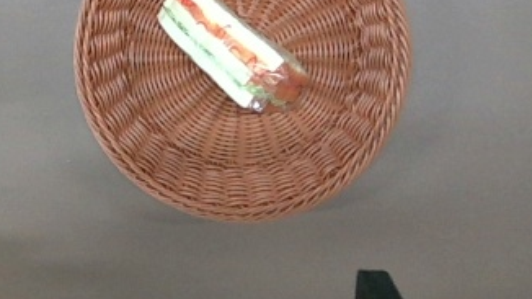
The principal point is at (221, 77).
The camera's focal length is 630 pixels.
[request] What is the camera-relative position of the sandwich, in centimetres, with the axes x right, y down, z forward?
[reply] (0.8, -2.4, 50.6)
